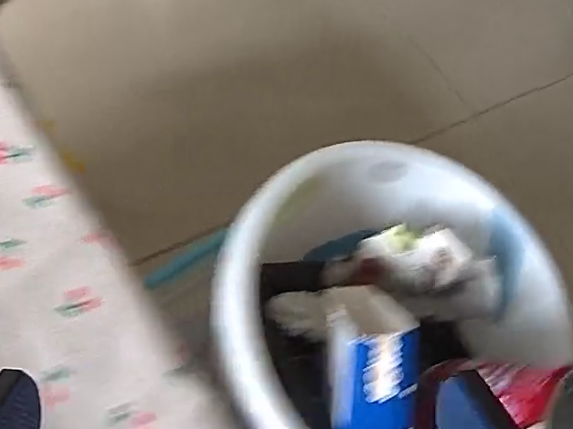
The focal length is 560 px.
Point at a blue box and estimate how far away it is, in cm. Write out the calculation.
Position in the image: (374, 332)
Edges: (331, 382), (418, 377)
Size in the image = √((418 − 331)² + (382 − 377)²) = 87 px
True size ≈ 3.2 cm
Distance from the camera = focal length × true size ÷ size in the image = 560 × 3.2 ÷ 87 = 20.6 cm
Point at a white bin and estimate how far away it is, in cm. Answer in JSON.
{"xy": [338, 192], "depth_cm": 26.4}
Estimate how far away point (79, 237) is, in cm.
20.6
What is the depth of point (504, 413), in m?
0.09
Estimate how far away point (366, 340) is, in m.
0.19
